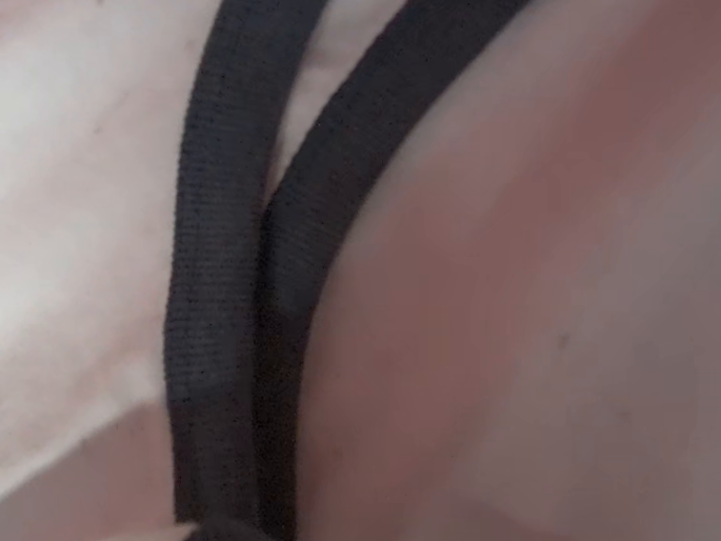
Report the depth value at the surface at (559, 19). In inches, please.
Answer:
4.3 inches from the camera.
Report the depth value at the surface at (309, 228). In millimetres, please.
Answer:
That's 111 millimetres.
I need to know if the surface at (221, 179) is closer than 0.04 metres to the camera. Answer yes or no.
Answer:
no
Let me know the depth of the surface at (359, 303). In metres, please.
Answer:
Close to 0.115 metres.
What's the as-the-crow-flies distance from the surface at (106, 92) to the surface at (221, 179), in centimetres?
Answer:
That's roughly 2.7 centimetres.
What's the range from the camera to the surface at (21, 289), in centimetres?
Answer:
About 11.3 centimetres.
